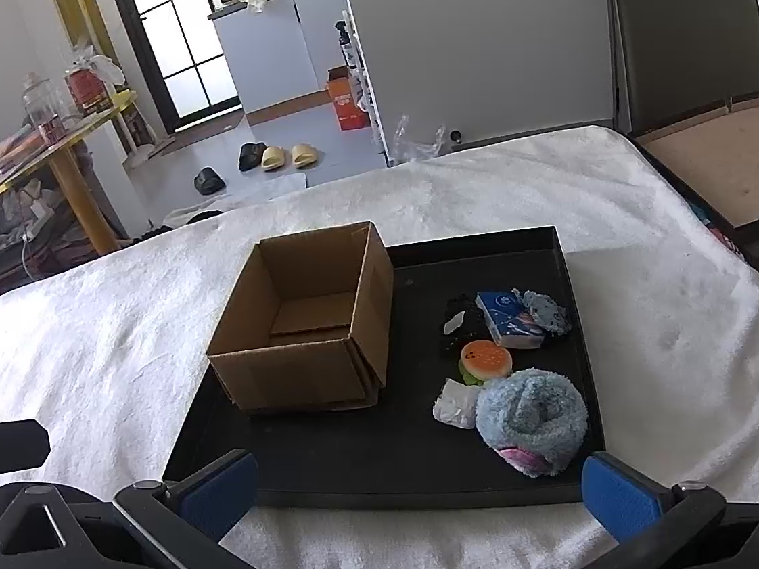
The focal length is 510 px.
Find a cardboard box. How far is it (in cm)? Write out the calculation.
Location: (304, 327)
Edge pixels: (220, 320), (390, 314)
Size in the image = sqrt((390 - 220)^2 + (320 - 314)^2) = 170 px
Physical size: about 16.6 cm
Distance = focal length * physical size / size in the image = 510 * 16.6 / 170 = 49.8 cm
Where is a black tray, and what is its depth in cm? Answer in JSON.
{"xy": [387, 455], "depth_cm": 42.2}
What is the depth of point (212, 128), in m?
2.70
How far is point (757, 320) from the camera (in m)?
0.42
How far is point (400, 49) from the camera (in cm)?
143.9
